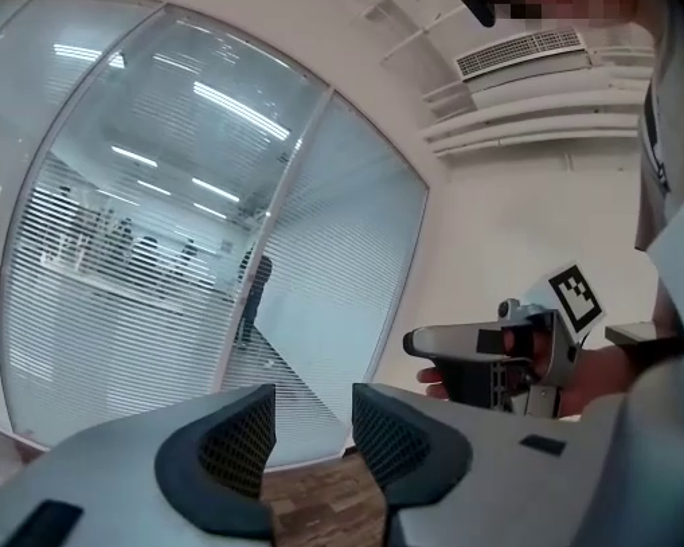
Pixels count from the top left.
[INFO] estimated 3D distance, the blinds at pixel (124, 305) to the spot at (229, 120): 886mm
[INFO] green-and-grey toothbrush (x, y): green-and-grey toothbrush not visible
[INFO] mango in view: no
